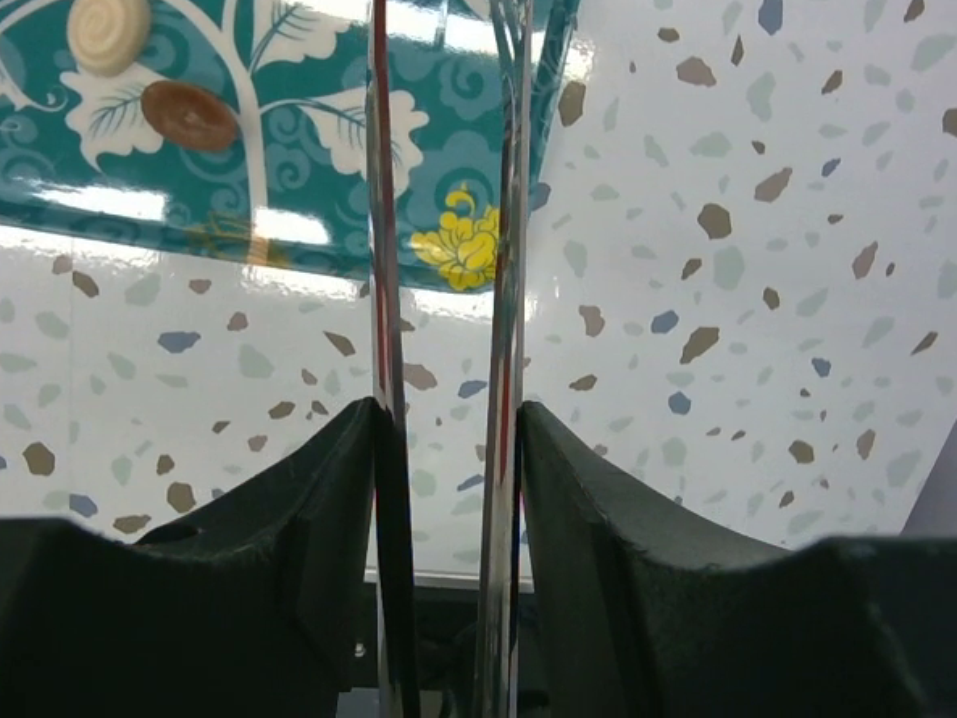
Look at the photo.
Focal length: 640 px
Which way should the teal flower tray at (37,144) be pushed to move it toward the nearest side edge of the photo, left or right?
left
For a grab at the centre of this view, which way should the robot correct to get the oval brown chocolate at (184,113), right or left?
left
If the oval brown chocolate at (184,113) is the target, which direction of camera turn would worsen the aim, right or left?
right
